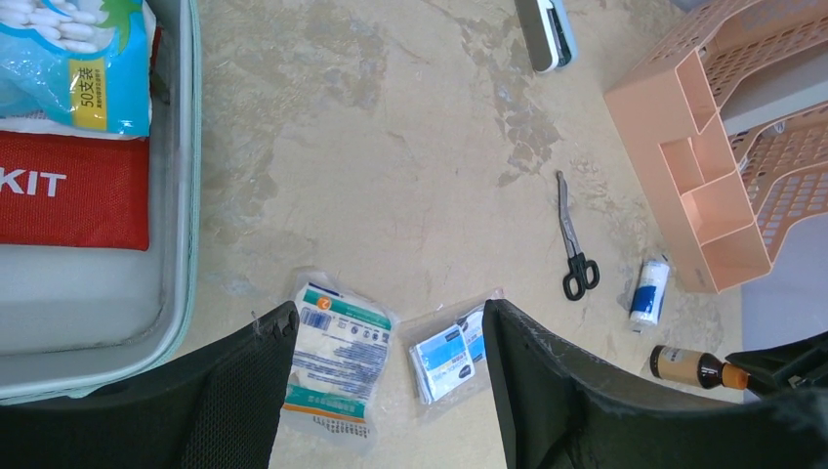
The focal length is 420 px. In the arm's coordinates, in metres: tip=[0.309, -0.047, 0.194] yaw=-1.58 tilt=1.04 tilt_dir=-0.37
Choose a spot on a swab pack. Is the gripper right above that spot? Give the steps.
Swab pack: pixel (73, 59)
Going straight down, the gripper lands at: (274, 296)
Gap right in the picture ≈ -0.114 m
Gap up in the picture ≈ 0.113 m
Picture right, in the arm's axes = (cos(yaw), sin(yaw)) = (cos(-1.58), sin(-1.58)) = (-0.009, -1.000)
Picture up, in the arm's axes = (-sin(yaw), cos(yaw)) = (1.000, -0.009)
Move = gap right * picture right + gap up * picture up = -0.114 * (-0.009, -1.000) + 0.113 * (1.000, -0.009) = (0.114, 0.113) m
Target = tip + move = (0.309, -0.047) + (0.114, 0.113) = (0.423, 0.066) m
Length of the move = sqrt(0.114^2 + 0.113^2) = 0.161 m
Lined up (within 0.02 m)? 0.161 >= 0.02, so no
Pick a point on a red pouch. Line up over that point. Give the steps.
Red pouch: pixel (68, 190)
Going straight down, the gripper lands at: (274, 296)
Gap right in the picture ≈ -0.117 m
Gap up in the picture ≈ 0.057 m
Picture right, in the arm's axes = (cos(yaw), sin(yaw)) = (cos(-1.58), sin(-1.58)) = (-0.009, -1.000)
Picture up, in the arm's axes = (-sin(yaw), cos(yaw)) = (1.000, -0.009)
Move = gap right * picture right + gap up * picture up = -0.117 * (-0.009, -1.000) + 0.057 * (1.000, -0.009) = (0.058, 0.116) m
Target = tip + move = (0.309, -0.047) + (0.058, 0.116) = (0.367, 0.069) m
Length of the move = sqrt(0.058^2 + 0.116^2) = 0.130 m
Lined up before the move (within 0.02 m)? 0.130 >= 0.02, so no
